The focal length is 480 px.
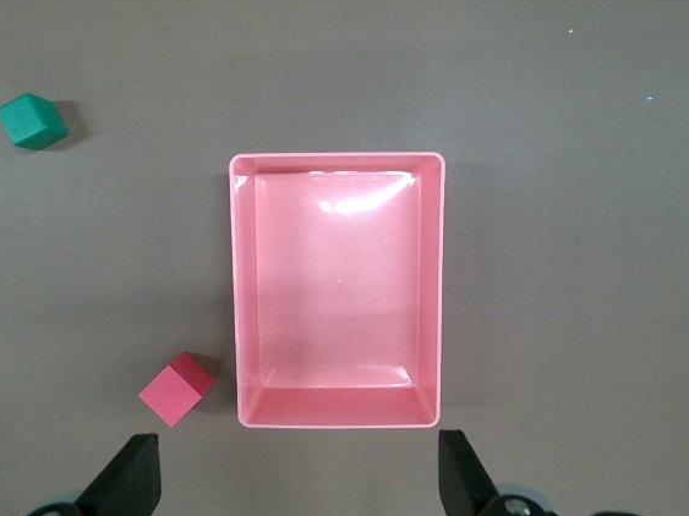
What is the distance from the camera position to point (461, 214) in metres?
0.629

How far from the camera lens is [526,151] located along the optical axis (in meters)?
0.620

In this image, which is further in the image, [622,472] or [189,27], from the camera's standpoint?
[622,472]

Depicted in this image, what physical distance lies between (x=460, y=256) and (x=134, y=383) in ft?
1.597

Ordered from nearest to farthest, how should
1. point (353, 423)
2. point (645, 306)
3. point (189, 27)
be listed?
1. point (353, 423)
2. point (189, 27)
3. point (645, 306)

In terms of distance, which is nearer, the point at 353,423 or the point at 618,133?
the point at 353,423

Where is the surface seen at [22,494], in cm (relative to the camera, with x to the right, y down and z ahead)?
(-47.6, 35.0, 67.3)

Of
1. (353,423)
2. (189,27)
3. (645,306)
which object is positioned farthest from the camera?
(645,306)

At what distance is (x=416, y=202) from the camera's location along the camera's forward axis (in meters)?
0.625

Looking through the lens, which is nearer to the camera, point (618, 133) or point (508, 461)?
point (618, 133)

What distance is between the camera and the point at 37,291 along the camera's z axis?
640 millimetres

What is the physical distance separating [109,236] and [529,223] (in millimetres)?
562

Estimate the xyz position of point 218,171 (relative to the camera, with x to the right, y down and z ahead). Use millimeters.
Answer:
(-167, -114, 623)

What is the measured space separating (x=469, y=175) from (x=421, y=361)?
25.3 centimetres

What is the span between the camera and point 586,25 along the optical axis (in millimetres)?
603

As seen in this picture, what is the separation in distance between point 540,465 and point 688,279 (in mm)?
322

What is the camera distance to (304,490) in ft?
2.206

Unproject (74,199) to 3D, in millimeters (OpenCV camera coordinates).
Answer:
(-365, -79, 627)

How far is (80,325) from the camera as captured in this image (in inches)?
25.42

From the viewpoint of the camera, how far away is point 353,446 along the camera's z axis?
0.665 m

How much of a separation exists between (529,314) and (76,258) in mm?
621

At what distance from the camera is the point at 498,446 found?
0.665m

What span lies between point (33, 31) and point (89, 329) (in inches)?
15.73
